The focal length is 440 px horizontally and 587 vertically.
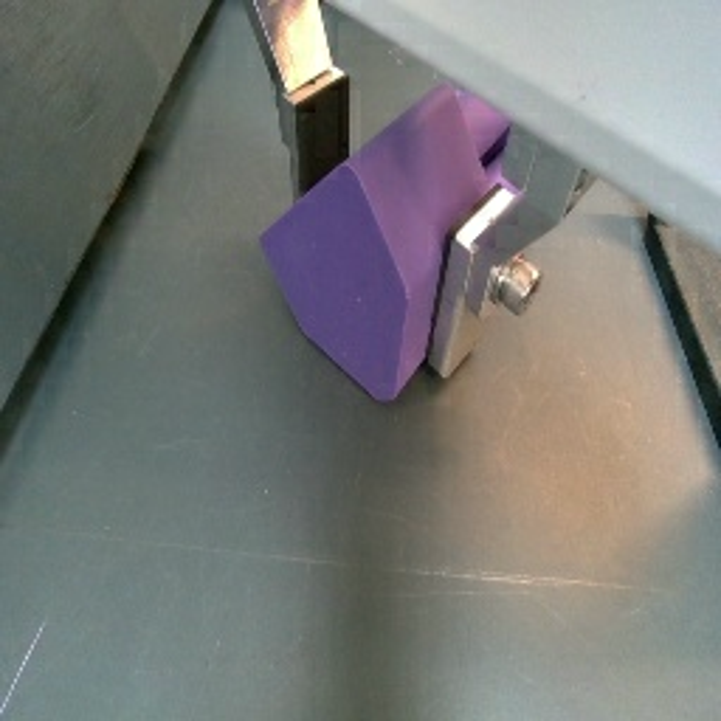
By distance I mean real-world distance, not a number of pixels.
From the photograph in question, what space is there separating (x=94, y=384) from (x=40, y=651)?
0.06 meters

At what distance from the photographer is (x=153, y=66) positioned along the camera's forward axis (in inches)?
7.84

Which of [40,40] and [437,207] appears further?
[40,40]

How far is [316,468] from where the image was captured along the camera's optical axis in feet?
0.41

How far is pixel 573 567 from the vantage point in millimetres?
113

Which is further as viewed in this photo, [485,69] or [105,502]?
[105,502]

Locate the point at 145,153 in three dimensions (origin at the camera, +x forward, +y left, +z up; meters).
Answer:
(0.192, 0.091, 0.069)

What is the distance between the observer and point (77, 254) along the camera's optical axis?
151 millimetres

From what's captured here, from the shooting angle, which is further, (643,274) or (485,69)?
(643,274)

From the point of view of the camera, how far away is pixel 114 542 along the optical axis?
0.12m

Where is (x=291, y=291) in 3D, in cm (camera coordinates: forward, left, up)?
(14.6, 2.0, 1.8)

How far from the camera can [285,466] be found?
125 millimetres

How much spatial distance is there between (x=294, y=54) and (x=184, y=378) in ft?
0.27

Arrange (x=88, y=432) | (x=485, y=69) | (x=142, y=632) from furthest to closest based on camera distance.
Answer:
(x=88, y=432)
(x=142, y=632)
(x=485, y=69)

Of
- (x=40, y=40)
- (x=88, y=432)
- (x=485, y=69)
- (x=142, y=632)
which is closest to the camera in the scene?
(x=485, y=69)

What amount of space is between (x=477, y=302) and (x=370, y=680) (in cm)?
7.5

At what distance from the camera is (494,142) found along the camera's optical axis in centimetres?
14.5

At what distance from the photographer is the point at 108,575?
111 millimetres

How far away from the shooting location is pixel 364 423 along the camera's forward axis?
13.2 centimetres

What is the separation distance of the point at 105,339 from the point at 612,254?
0.605 feet

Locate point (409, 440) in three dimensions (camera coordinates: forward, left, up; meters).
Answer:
(0.130, -0.017, -0.017)

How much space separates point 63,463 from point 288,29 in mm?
113
